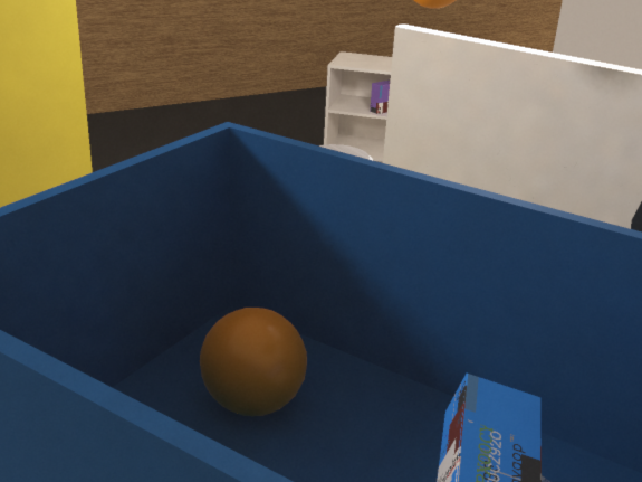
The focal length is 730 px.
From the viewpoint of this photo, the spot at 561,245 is 0.467 m away.
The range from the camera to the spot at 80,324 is 0.503 m.
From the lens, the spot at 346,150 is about 0.686 m away.
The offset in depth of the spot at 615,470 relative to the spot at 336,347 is -0.109 m.
